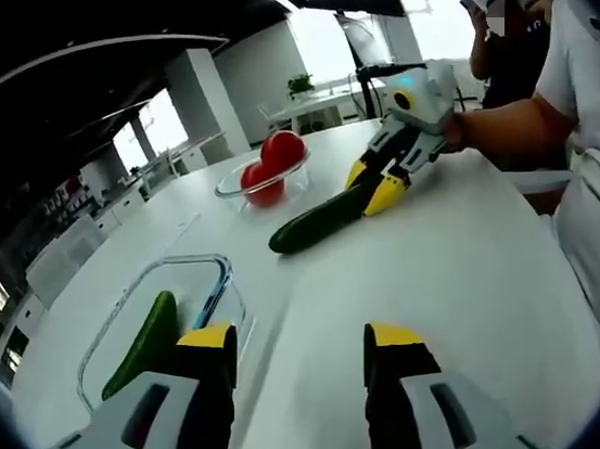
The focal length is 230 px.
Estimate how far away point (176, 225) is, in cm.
48.0
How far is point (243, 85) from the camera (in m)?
4.141
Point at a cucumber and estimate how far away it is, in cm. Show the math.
Position in the image: (343, 209)
Opposite edges: (321, 204), (337, 230)
Apparent size = √((337 - 321)² + (230 - 204)²) = 31 px
Actual size ≈ 3.4 cm
Distance from the camera = focal length × actual size / apparent size = 230 × 3.4 / 31 = 25.2 cm
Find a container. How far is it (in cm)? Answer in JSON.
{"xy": [199, 280], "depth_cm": 27.2}
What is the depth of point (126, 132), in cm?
493.1
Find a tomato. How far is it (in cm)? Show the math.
Position in the image: (283, 150)
Opposite edges: (264, 162), (300, 138)
Apparent size = √((300 - 264)² + (162 - 138)²) = 43 px
Actual size ≈ 6.6 cm
Distance from the camera = focal length × actual size / apparent size = 230 × 6.6 / 43 = 35.3 cm
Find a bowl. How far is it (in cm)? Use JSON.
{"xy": [228, 193], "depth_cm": 31.2}
